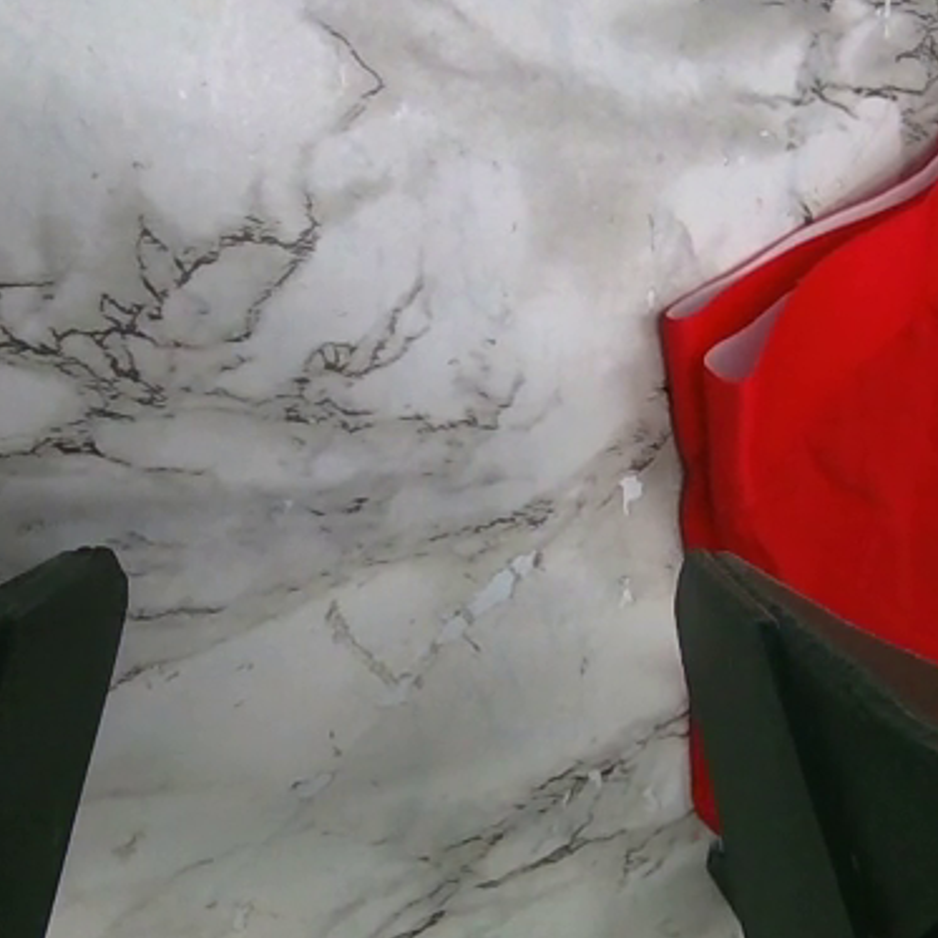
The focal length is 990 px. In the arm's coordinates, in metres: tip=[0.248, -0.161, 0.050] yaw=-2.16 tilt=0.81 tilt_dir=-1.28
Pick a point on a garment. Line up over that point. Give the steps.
Garment: at (888, 418)
Where the gripper would land: (287, 504)
Gap right in the picture ≈ 0.170 m
Gap up in the picture ≈ -0.006 m (measured parallel to the ground, though from here the point appears above the landing spot)
Picture right, in the arm's axes = (cos(yaw), sin(yaw)) = (cos(-2.16), sin(-2.16)) = (-0.556, -0.831)
Picture up, in the arm's axes = (-sin(yaw), cos(yaw)) = (0.831, -0.556)
Move = gap right * picture right + gap up * picture up = 0.170 * (-0.556, -0.831) + (-0.006) * (0.831, -0.556) = (-0.100, -0.138) m
Target = tip + move = (0.248, -0.161) + (-0.100, -0.138) = (0.148, -0.299) m
Distance to move = sqrt((-0.100)^2 + (-0.138)^2) = 0.170 m
Lined up before the move (within 0.02 m)? 0.170 >= 0.02, so no
